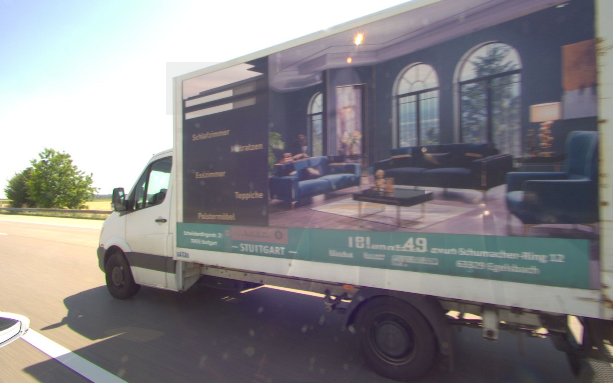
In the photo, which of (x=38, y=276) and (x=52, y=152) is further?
(x=52, y=152)

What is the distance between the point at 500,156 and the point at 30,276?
8.09 meters

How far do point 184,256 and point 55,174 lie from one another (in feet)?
144

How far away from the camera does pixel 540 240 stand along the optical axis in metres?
2.02

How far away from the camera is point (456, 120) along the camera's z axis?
228cm

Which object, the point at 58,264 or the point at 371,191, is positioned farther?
the point at 58,264

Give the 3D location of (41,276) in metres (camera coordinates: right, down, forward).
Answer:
(-5.29, 1.52, 6.25)

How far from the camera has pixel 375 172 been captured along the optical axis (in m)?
2.59

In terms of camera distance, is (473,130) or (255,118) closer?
(473,130)

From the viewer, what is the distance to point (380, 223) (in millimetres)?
2553

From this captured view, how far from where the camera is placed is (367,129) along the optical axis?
8.56 ft

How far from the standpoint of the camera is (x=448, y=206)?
2310 mm

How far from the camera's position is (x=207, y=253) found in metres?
3.78

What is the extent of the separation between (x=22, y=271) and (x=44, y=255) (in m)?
2.21

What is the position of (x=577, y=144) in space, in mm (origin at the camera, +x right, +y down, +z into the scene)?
(1678, -315, 1946)

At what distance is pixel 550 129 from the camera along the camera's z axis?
2021 mm

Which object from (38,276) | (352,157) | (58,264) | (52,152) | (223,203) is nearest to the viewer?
(352,157)

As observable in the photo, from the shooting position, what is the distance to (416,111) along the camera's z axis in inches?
95.7

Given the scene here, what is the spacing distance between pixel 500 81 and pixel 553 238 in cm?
106

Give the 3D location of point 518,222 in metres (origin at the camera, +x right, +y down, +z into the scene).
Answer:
(1.40, 0.16, 2.08)

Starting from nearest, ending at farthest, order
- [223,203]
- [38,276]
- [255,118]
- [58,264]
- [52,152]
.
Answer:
[255,118]
[223,203]
[38,276]
[58,264]
[52,152]

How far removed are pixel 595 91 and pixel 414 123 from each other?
1061 millimetres

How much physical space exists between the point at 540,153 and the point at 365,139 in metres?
1.19
